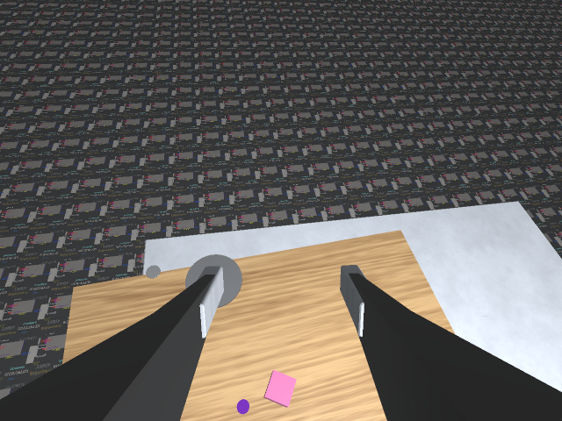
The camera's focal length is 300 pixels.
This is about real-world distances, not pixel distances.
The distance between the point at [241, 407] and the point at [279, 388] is 53 mm.
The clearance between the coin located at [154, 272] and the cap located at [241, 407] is 231 mm.
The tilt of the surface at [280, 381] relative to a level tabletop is 0°.
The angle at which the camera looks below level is 55°.
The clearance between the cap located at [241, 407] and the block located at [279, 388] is 21 mm.
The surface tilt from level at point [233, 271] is 0°.
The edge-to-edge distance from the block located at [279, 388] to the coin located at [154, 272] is 240 mm.
